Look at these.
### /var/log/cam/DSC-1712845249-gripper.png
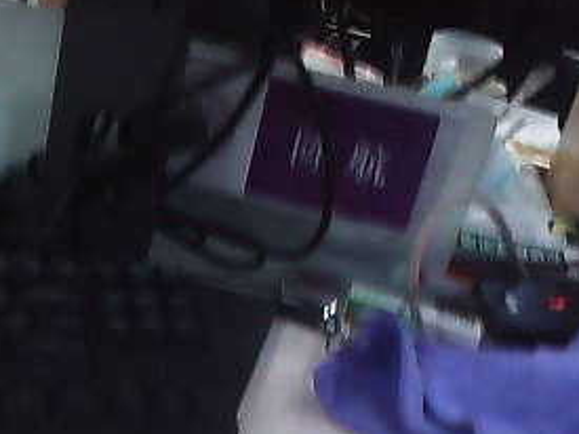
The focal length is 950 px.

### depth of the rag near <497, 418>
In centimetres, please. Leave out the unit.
56.0

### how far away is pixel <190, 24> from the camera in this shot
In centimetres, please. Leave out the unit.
53.0

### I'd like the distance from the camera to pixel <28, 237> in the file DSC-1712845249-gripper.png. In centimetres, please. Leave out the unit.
57.7

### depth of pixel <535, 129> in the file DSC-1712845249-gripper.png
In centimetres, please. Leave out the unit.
90.9

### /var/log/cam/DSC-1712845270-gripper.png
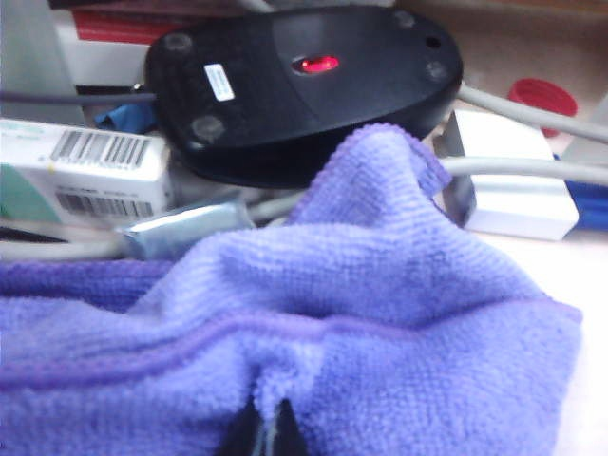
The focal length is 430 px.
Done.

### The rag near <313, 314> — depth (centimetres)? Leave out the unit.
10.7

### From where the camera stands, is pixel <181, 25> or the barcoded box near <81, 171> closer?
barcoded box near <81, 171>

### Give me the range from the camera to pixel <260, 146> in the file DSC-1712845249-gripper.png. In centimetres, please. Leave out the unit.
62.1

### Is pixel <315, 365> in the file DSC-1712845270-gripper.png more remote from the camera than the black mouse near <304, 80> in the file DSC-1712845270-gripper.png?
No.

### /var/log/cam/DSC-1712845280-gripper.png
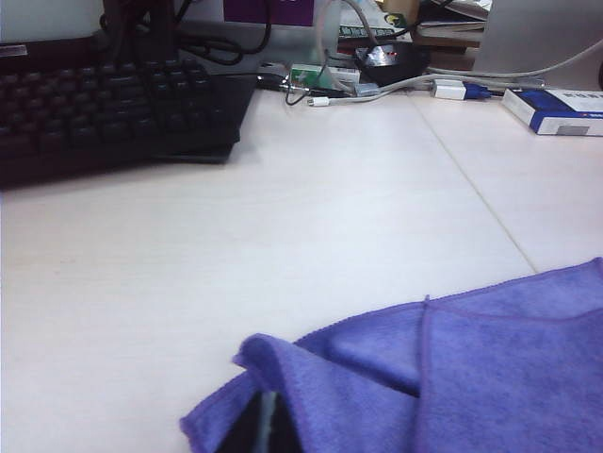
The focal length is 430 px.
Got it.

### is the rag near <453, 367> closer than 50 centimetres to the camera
Yes.

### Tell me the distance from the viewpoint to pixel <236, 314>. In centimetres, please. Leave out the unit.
26.5

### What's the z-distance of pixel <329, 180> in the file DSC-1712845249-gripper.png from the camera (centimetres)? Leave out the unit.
62.2

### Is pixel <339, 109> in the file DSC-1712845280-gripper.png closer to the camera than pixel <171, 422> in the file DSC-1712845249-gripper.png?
No.

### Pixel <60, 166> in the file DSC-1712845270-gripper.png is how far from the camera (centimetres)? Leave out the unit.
12.2

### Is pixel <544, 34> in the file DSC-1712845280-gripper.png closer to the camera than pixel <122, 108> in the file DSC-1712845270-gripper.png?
No.

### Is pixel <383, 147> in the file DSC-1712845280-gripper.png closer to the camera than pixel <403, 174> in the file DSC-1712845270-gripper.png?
No.

